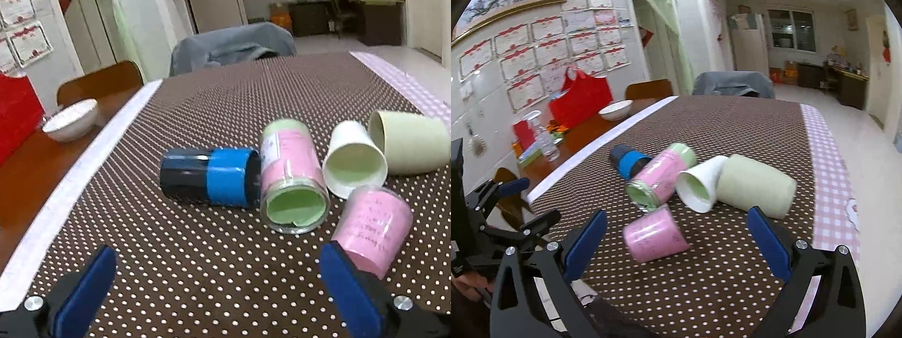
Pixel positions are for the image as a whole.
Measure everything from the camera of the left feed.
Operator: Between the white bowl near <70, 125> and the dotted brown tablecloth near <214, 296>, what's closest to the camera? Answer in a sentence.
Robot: Checking the white bowl near <70, 125> against the dotted brown tablecloth near <214, 296>, the one with less depth is the dotted brown tablecloth.
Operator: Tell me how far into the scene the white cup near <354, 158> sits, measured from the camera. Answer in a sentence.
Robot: Measured from the camera, the white cup near <354, 158> is 27.0 centimeters away.
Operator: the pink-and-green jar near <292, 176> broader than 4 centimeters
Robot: Yes.
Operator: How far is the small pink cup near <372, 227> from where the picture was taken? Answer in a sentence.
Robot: Relative to the camera, the small pink cup near <372, 227> sits at a depth of 18.1 centimeters.
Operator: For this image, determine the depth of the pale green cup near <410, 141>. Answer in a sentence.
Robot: The image puts the pale green cup near <410, 141> at a depth of 24.8 centimeters.
